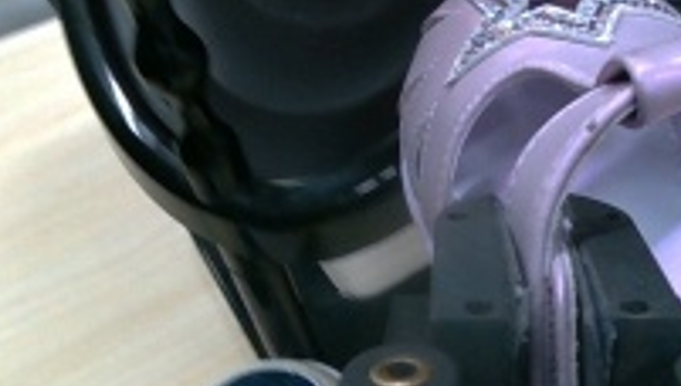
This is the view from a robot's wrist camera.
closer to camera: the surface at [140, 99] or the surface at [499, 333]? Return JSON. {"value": "surface at [499, 333]"}
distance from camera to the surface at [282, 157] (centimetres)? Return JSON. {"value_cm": 20.7}
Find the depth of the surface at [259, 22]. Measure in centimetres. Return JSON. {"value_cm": 23.4}
